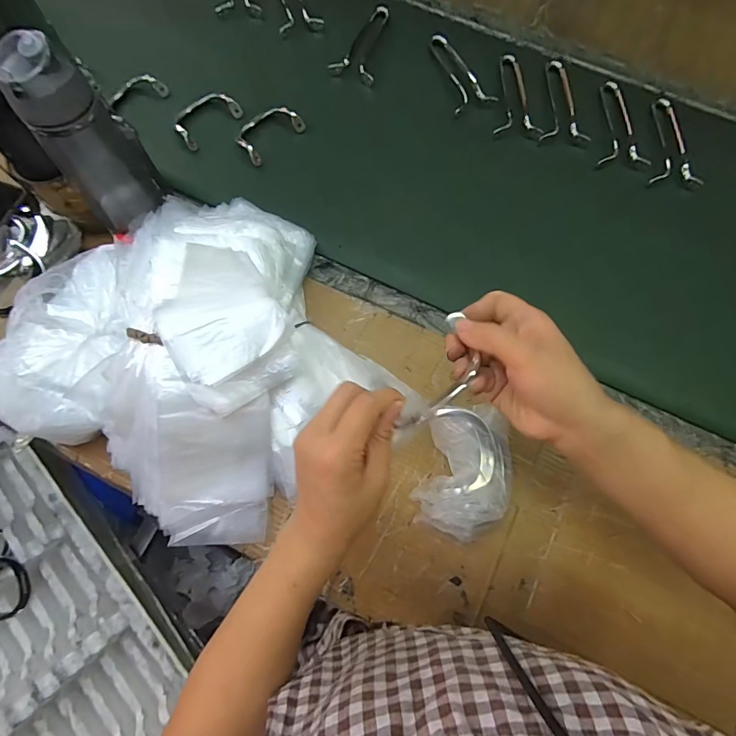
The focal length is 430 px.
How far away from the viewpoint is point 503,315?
33.3 cm

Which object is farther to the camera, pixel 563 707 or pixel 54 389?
pixel 54 389

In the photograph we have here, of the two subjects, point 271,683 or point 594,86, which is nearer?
point 271,683

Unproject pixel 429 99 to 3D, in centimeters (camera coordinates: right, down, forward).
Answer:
(9.4, -41.4, 65.8)

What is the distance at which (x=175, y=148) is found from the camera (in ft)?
2.026

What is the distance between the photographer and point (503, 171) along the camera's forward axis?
2.132 ft

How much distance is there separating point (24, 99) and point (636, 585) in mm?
736

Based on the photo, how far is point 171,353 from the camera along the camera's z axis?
0.396 metres

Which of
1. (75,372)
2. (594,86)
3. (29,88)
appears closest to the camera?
(29,88)

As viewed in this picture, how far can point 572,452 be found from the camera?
0.303 meters

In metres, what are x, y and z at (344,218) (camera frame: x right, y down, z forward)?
(-0.038, -0.241, 0.688)

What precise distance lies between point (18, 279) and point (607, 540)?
747mm

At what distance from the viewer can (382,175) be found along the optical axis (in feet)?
2.251

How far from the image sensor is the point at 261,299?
0.428 metres

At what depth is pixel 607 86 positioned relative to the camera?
0.669 m

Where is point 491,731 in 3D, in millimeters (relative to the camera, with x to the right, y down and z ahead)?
(64, 188, 221)

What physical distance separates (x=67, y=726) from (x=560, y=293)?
35.79 inches

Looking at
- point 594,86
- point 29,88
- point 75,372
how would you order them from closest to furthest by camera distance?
point 29,88
point 75,372
point 594,86

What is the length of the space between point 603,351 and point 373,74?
542mm

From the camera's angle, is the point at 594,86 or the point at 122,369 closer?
the point at 122,369

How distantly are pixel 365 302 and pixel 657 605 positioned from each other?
0.463m

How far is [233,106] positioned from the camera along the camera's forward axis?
2.058 feet

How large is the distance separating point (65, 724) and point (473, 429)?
0.678 m
